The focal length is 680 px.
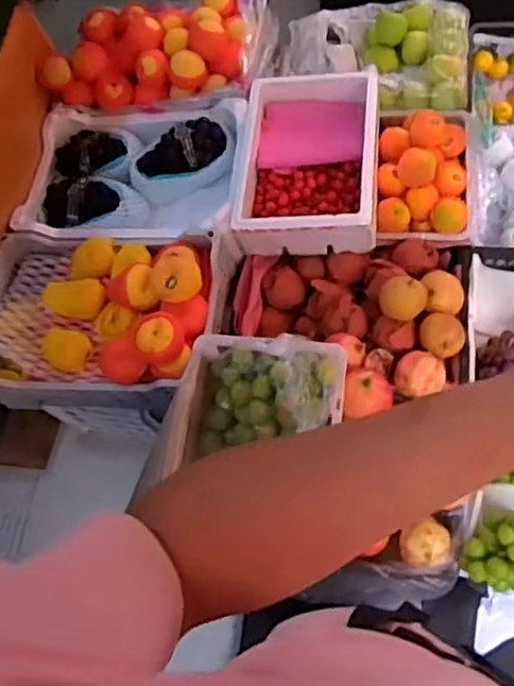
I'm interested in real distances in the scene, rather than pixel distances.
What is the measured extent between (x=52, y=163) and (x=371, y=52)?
2.951 ft

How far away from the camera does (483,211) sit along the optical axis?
60.39 inches

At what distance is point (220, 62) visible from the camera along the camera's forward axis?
5.399ft

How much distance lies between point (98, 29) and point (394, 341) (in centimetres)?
115.5

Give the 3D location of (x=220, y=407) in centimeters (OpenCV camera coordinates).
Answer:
(-6.9, 12.1, 132.1)

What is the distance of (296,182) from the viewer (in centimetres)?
153.7

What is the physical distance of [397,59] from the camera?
174.6cm

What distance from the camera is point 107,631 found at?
1.110 feet

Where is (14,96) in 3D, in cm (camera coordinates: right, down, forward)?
(-58.0, -59.1, 159.4)

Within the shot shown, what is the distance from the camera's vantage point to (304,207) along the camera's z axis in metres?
1.505

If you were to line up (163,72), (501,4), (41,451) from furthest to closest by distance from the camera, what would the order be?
(501,4), (41,451), (163,72)

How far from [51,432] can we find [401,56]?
1.386m

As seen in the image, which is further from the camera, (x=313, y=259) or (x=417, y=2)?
(x=417, y=2)

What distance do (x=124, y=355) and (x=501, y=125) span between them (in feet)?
3.438

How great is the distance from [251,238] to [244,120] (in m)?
0.330

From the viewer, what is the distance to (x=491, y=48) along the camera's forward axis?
1761 mm

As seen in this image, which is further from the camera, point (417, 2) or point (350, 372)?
point (417, 2)

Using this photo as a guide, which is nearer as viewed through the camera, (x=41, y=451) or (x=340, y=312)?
(x=340, y=312)

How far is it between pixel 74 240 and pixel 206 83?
0.511m

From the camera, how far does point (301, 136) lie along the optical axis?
159.2cm

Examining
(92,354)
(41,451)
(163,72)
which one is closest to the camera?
(92,354)

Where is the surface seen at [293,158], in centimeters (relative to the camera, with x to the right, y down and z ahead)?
(8.8, -44.5, 159.5)

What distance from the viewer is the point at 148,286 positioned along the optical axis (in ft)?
4.710
